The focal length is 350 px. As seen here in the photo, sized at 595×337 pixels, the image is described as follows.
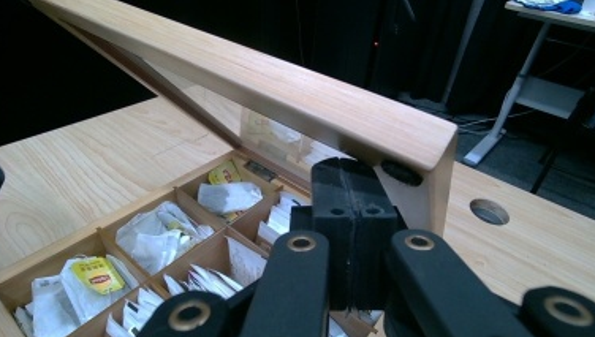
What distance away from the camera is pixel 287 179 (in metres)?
0.335

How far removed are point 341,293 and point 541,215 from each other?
0.476m

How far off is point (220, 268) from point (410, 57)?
7.039 feet

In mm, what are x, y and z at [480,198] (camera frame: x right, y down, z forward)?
(248, 41, 456)

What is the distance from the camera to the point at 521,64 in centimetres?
193.6

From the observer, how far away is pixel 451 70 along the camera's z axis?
2113 mm

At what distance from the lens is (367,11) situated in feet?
5.805

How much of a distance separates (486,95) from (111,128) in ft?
7.399

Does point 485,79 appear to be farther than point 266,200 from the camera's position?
Yes

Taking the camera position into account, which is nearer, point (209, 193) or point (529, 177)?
point (209, 193)

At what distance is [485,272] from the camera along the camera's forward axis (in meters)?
0.357

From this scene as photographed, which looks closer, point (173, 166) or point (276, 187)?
point (276, 187)

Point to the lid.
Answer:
(238, 75)

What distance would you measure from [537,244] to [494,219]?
0.053 meters

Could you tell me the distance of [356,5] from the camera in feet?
5.859

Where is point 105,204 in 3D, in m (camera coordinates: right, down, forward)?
(-0.216, 0.041, 0.395)

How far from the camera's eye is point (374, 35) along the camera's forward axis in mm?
1826

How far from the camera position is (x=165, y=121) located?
55.2 cm
